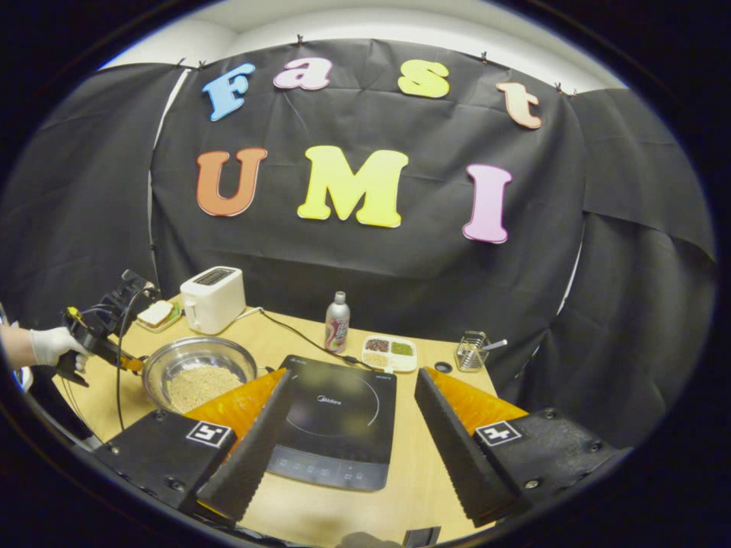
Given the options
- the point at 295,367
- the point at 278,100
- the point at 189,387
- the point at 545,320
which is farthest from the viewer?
the point at 545,320

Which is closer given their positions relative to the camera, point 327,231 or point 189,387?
point 189,387

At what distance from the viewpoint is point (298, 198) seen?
79.6cm

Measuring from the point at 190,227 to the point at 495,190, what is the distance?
1194 millimetres

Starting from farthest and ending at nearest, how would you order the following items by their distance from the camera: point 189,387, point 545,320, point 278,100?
point 545,320, point 278,100, point 189,387

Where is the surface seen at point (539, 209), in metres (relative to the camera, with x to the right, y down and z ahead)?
(0.643, -0.271, 0.705)

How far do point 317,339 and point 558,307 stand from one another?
0.954 meters

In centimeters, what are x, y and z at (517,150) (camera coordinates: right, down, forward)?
(57.7, -52.6, 67.1)

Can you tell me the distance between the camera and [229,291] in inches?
26.73

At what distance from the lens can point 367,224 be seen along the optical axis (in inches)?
31.70

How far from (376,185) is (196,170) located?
76.1 cm

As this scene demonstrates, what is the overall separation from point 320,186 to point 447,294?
60.7cm

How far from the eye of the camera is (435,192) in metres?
0.758

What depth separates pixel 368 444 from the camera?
31.9 cm

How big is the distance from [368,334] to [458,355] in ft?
0.962

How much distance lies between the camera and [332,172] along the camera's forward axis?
77.7cm

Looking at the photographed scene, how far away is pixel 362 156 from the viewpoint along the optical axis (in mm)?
758

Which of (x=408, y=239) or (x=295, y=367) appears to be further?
(x=408, y=239)

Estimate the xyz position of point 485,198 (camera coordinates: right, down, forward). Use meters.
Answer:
(0.410, -0.292, 0.729)

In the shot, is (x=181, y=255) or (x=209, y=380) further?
(x=181, y=255)

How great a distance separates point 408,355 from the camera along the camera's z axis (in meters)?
0.660

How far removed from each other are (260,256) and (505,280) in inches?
35.47

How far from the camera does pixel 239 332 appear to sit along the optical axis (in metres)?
0.675
